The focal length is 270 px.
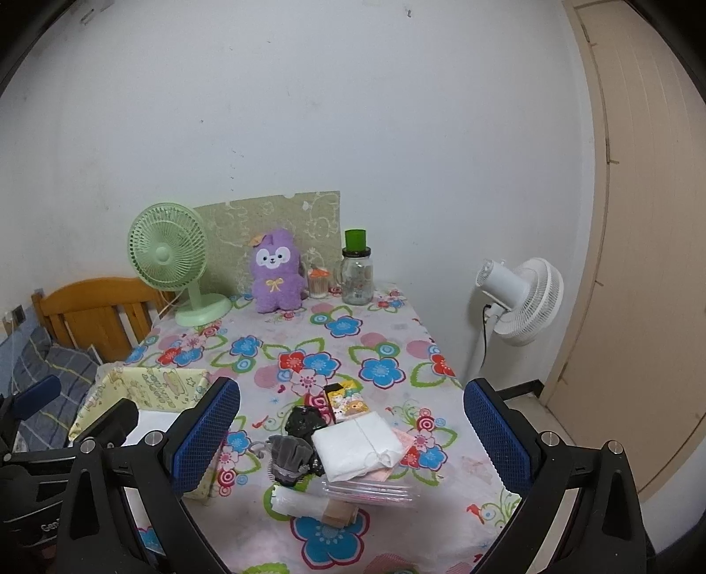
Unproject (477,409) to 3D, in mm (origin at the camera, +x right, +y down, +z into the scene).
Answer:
(51, 43, 95)

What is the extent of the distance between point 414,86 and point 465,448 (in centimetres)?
86.0

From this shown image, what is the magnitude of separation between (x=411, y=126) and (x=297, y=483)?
2.753ft

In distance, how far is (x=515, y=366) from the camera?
1.119 meters

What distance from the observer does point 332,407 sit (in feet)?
1.181

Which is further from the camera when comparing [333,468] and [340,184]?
[340,184]

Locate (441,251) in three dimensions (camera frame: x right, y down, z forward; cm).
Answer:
(28.7, -16.2, 81.4)

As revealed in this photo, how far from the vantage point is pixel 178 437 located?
6.5 cm

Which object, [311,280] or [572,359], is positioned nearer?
[311,280]

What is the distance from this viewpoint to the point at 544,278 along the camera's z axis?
0.625m

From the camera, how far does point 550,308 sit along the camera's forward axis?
593mm

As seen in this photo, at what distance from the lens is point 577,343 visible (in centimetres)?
91.8

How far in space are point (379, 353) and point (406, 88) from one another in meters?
0.714

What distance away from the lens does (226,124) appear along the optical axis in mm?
575

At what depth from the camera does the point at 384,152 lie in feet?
2.194

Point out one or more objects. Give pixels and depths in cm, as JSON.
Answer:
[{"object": "desk", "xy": [353, 349], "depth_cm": 52.8}]

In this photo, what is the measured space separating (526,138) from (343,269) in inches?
30.73

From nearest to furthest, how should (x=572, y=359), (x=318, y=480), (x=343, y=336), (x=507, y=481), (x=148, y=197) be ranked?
1. (x=507, y=481)
2. (x=318, y=480)
3. (x=343, y=336)
4. (x=148, y=197)
5. (x=572, y=359)
